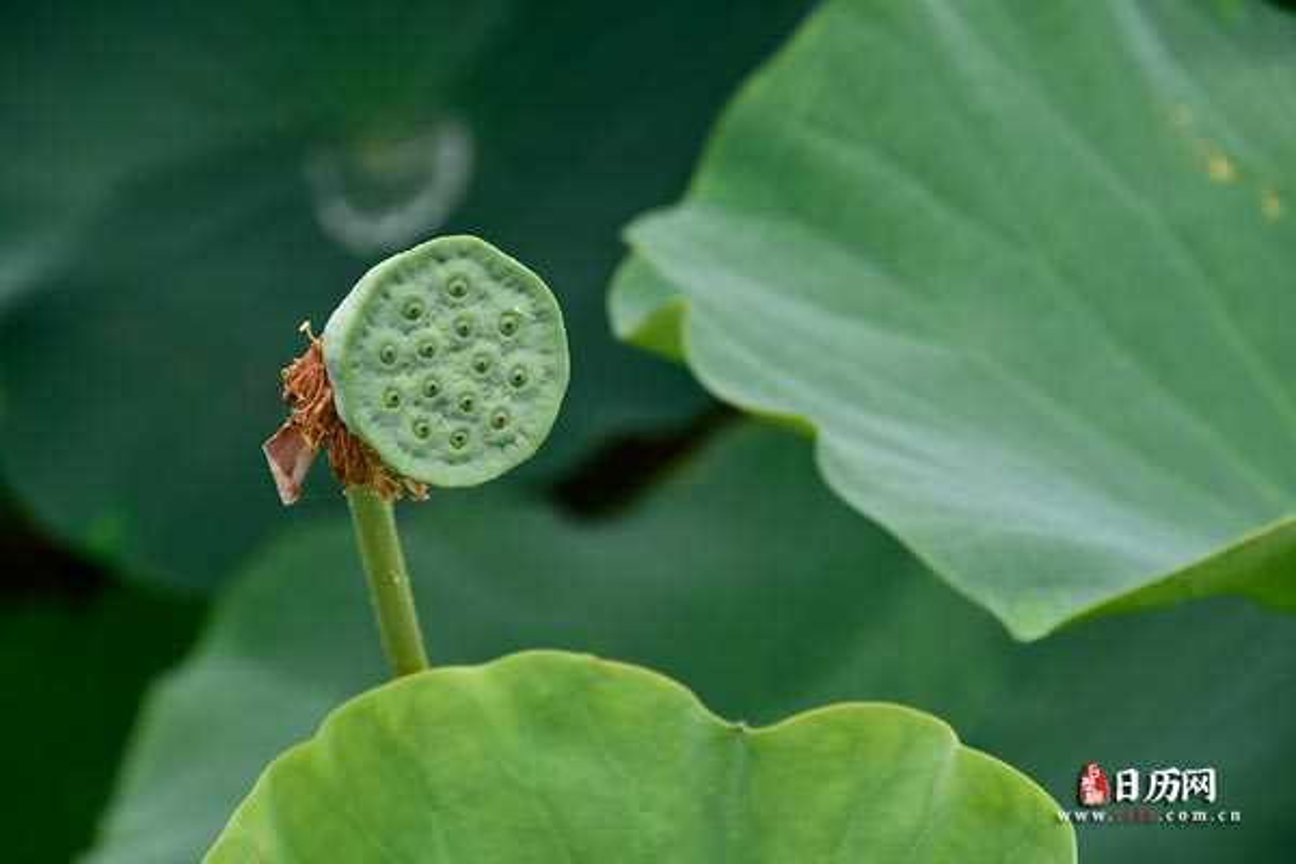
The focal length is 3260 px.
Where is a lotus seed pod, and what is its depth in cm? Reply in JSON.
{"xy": [448, 361], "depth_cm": 97.9}
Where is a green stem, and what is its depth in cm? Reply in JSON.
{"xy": [387, 582], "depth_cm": 102.0}
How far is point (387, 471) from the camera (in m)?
0.99
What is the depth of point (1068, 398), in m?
1.50
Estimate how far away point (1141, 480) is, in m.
1.47
